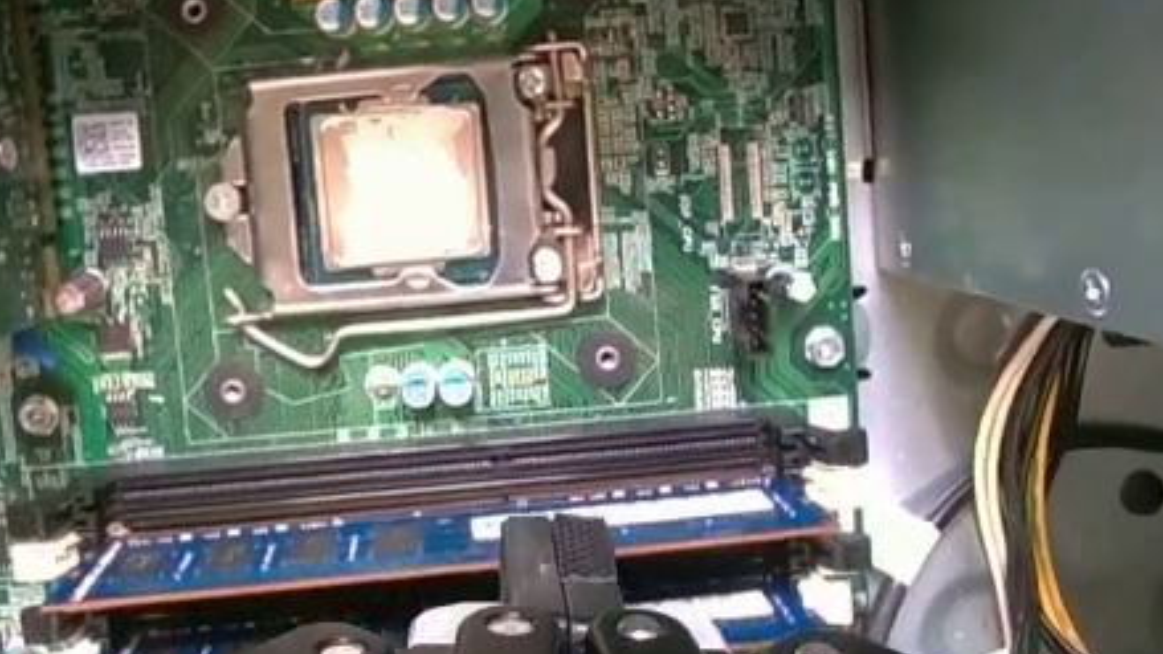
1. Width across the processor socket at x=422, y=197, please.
Around 5.2 centimeters
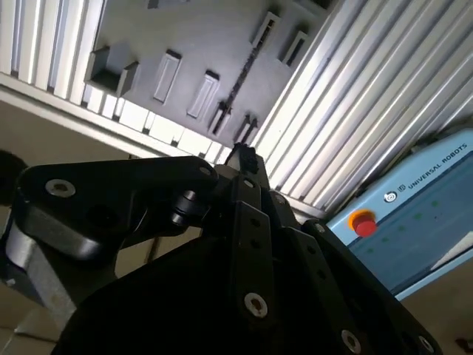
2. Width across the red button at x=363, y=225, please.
Around 2.7 centimeters
